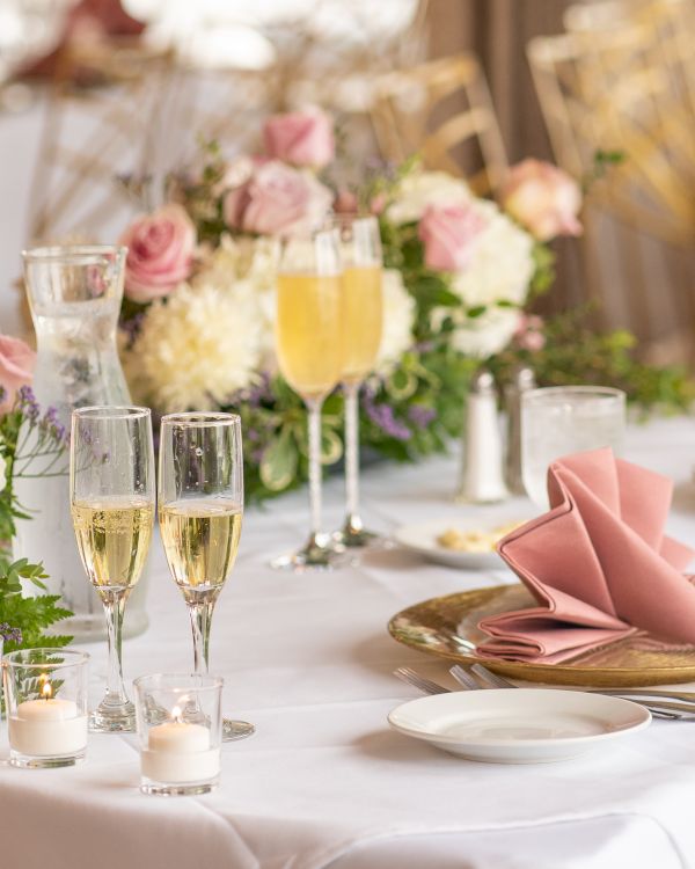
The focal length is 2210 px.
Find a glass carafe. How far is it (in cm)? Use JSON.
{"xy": [66, 387], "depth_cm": 146.1}
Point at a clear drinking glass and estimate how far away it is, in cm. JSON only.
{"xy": [312, 359], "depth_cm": 175.1}
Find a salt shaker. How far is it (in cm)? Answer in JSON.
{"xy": [482, 444], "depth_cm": 194.5}
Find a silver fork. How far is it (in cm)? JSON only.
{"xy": [475, 685], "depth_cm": 132.2}
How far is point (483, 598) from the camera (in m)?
1.505
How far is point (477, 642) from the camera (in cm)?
140.2
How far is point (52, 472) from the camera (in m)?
1.449
